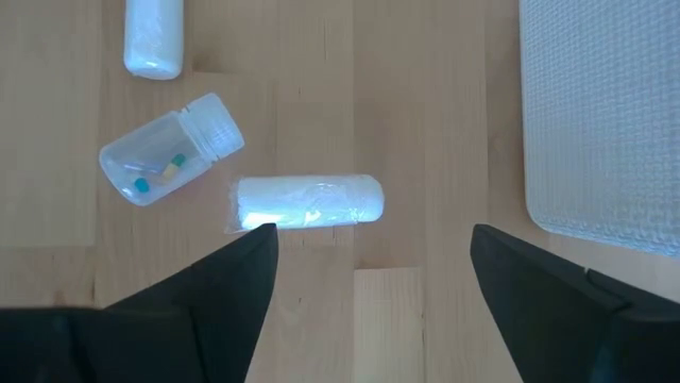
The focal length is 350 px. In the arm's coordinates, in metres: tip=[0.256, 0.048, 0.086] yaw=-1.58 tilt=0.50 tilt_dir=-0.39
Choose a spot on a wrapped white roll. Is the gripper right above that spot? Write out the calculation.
Wrapped white roll: at (308, 200)
Spot straight below the gripper: (324, 240)
Offset right in the image ~ -0.011 m
Offset up in the image ~ 0.022 m
Image right, in the arm's axes = (cos(yaw), sin(yaw)) = (cos(-1.58), sin(-1.58)) = (-0.009, -1.000)
Image up, in the arm's axes = (-sin(yaw), cos(yaw)) = (1.000, -0.009)
Move = offset right * image right + offset up * image up = -0.011 * (-0.009, -1.000) + 0.022 * (1.000, -0.009) = (0.022, 0.011) m
Goal = tip + move = (0.256, 0.048) + (0.022, 0.011) = (0.278, 0.059) m
Length of the move = sqrt(0.022**2 + 0.011**2) = 0.025 m
Lined up (within 0.02 m)? 0.025 >= 0.02, so no
